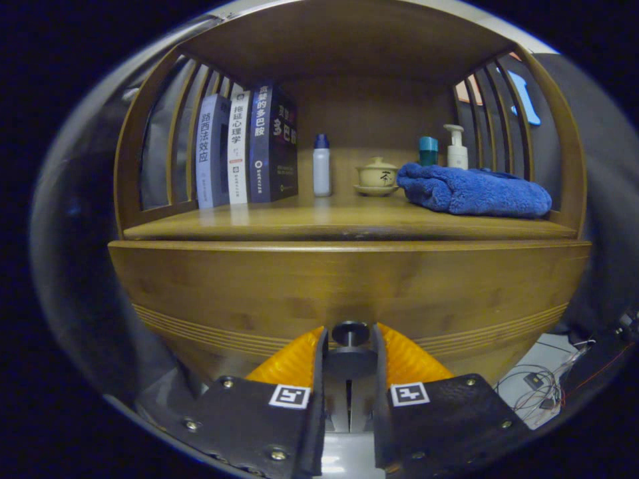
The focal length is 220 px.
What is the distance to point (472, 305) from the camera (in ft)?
0.447

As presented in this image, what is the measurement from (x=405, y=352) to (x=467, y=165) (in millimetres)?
429

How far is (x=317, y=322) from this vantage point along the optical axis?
0.483ft

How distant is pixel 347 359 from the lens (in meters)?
0.108

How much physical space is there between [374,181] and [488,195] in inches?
8.75

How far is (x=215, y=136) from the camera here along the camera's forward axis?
30.9 centimetres

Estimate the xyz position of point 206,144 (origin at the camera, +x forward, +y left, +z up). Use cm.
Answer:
(30.3, 20.1, 18.5)

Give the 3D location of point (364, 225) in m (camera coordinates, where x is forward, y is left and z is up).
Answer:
(0.144, -0.030, 0.011)

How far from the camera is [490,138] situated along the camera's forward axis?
26.3 centimetres

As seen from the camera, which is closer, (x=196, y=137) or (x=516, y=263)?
(x=516, y=263)

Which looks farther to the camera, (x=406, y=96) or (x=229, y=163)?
(x=406, y=96)

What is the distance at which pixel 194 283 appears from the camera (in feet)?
0.518

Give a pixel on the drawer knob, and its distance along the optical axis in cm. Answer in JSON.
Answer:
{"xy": [350, 333], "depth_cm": 13.6}

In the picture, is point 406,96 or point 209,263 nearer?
point 209,263

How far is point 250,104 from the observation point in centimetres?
30.2

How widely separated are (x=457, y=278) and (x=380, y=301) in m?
0.060

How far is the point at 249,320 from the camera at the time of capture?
15.5cm

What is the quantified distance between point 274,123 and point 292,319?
13.73 inches
